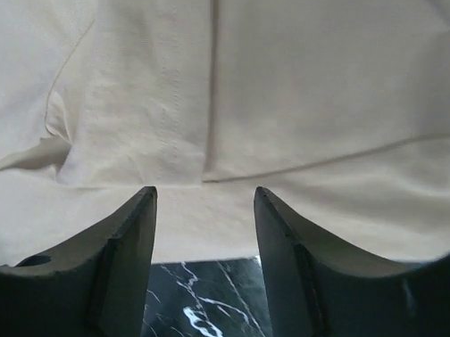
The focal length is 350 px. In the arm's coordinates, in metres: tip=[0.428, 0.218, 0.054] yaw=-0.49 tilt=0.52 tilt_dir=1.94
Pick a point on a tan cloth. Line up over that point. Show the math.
Tan cloth: at (295, 67)
Spot straight below the gripper: (235, 152)
Offset right in the image ≈ 0.026 m
Offset up in the image ≈ 0.048 m
Image right, in the arm's axes = (cos(yaw), sin(yaw)) = (cos(-0.49), sin(-0.49)) = (0.882, -0.471)
Image up, in the arm's axes = (-sin(yaw), cos(yaw)) = (0.471, 0.882)
Move = offset right * image right + offset up * image up = 0.026 * (0.882, -0.471) + 0.048 * (0.471, 0.882) = (0.046, 0.030) m
Goal = tip + move = (0.428, 0.218) + (0.046, 0.030) = (0.474, 0.248) m
Length of the move = sqrt(0.046^2 + 0.030^2) = 0.055 m
Lined up before moving (within 0.02 m)? 0.055 >= 0.02, so no
